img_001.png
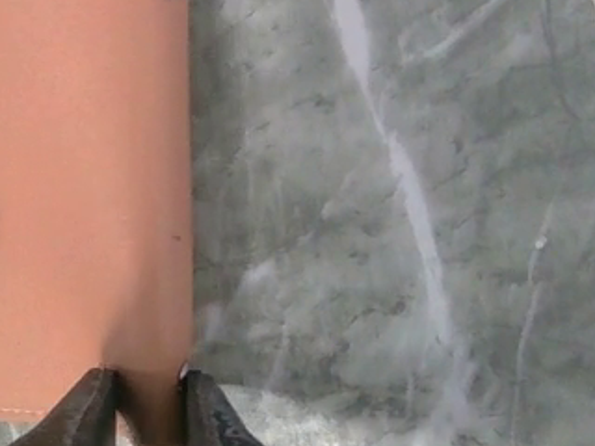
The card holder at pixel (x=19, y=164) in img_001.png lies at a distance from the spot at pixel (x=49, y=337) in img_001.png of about 36 mm.
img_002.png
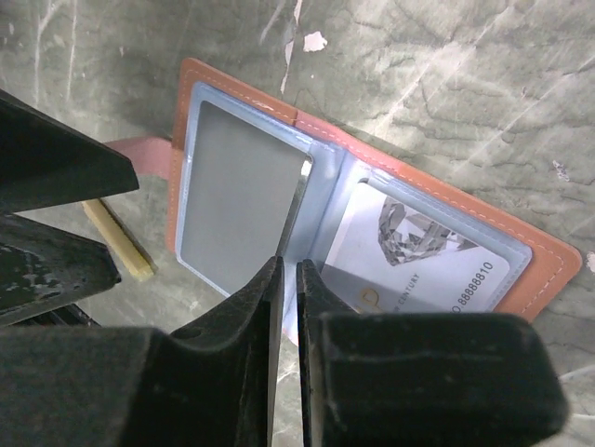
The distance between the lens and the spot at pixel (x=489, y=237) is 108 mm.
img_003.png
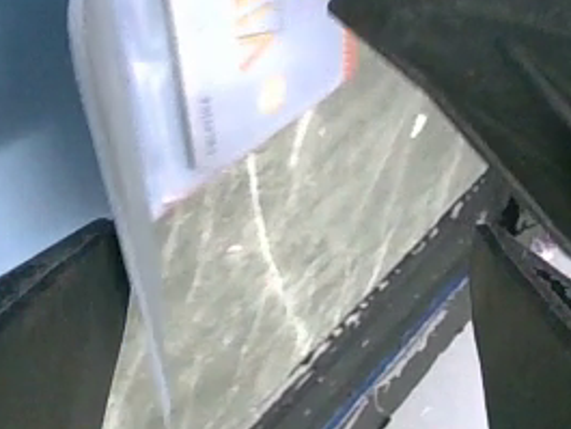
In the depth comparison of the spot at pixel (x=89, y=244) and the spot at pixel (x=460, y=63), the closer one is the spot at pixel (x=89, y=244).
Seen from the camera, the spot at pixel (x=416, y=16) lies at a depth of 157 mm.
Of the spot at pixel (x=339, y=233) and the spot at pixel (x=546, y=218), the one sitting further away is the spot at pixel (x=339, y=233).
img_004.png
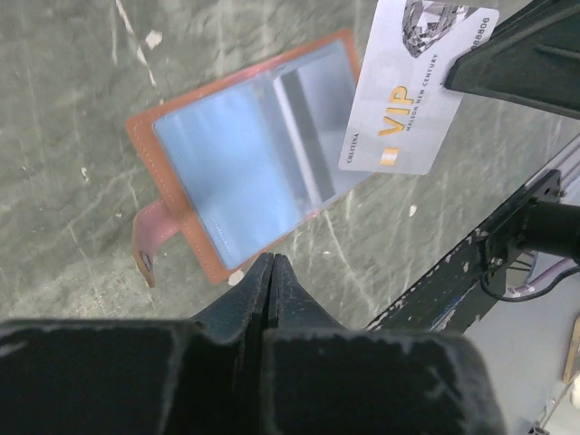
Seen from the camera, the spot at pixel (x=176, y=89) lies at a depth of 185 mm.
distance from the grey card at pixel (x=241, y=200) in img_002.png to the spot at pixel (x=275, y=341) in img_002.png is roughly 60 mm
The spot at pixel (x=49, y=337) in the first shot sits 144 mm from the camera.
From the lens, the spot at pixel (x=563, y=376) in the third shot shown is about 89 mm away.
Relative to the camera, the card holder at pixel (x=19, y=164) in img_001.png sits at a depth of 136 mm.
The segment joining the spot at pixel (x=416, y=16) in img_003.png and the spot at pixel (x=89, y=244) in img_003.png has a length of 74 mm.
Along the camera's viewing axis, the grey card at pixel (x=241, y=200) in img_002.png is 154 mm out.
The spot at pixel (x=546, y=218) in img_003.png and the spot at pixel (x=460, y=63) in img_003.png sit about 41 mm from each other.
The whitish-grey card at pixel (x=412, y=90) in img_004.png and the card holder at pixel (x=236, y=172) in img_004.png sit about 103 mm from each other.
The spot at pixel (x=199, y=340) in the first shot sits 154 mm from the camera.
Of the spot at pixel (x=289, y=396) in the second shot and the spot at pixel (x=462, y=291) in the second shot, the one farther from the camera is the spot at pixel (x=289, y=396) in the second shot.
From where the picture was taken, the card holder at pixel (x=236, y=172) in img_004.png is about 206 mm away.
